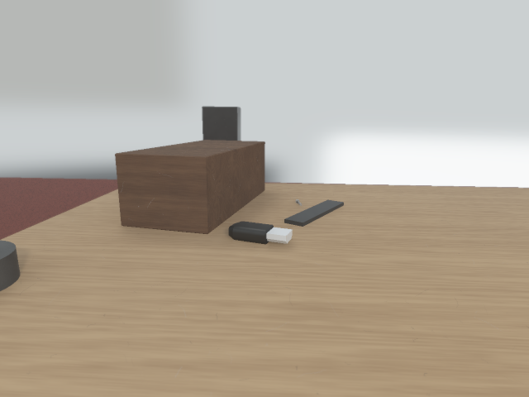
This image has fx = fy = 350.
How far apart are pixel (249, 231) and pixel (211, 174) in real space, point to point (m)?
0.06 m
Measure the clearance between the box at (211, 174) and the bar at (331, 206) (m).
0.06 m
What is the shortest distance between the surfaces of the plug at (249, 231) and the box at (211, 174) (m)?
0.02 m
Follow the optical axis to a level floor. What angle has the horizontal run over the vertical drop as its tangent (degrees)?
77 degrees
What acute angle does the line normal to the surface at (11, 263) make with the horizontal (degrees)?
0 degrees
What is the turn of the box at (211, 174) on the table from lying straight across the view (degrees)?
75 degrees
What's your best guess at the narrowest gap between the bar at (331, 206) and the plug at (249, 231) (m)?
0.04 m
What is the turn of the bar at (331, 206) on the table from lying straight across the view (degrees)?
56 degrees
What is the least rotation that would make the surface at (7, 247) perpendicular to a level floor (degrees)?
90 degrees
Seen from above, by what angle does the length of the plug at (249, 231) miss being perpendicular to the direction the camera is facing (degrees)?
21 degrees
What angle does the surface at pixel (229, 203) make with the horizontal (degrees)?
90 degrees
